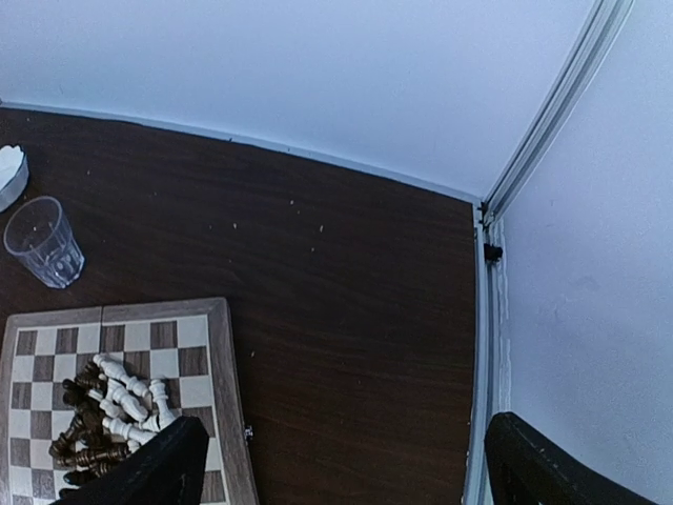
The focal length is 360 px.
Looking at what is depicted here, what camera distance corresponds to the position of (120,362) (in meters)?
0.30

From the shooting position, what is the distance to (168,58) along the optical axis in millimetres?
467

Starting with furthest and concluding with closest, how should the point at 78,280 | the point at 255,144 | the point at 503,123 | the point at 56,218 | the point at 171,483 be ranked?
1. the point at 255,144
2. the point at 503,123
3. the point at 78,280
4. the point at 56,218
5. the point at 171,483

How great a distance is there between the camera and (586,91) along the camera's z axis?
1.180ft

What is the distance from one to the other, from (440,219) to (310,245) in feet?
0.66

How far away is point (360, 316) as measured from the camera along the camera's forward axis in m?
0.40

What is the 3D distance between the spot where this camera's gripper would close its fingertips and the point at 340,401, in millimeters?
270

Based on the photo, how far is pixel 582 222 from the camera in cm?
34.0

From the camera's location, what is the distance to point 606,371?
237mm

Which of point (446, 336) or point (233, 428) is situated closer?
point (233, 428)

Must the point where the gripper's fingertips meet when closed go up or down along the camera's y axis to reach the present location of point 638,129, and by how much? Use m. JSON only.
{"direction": "up", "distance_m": 0.175}

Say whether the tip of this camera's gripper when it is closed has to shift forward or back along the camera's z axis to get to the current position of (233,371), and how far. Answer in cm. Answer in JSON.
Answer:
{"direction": "forward", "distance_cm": 22.7}

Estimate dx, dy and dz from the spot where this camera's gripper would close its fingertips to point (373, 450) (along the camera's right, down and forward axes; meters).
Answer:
(0.030, 0.146, 0.225)

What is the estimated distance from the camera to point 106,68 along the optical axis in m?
0.49

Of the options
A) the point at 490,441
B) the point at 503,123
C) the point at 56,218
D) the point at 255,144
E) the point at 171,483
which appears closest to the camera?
the point at 171,483

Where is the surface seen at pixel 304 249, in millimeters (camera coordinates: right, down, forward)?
(-47, 0, 444)

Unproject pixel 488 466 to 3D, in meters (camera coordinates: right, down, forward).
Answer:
(0.047, 0.069, 0.092)

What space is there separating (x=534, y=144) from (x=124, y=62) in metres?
0.68

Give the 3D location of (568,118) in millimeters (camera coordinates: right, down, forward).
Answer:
(311, -180, 400)

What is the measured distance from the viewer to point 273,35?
42.4 centimetres

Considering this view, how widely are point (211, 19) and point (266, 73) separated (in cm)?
11.8

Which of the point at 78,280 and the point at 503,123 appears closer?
the point at 78,280

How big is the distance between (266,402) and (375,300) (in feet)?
0.57

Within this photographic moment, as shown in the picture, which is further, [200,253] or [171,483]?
[200,253]

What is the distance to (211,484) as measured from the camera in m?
0.25

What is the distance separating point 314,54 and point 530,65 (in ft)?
0.96

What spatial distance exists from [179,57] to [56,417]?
0.52 metres
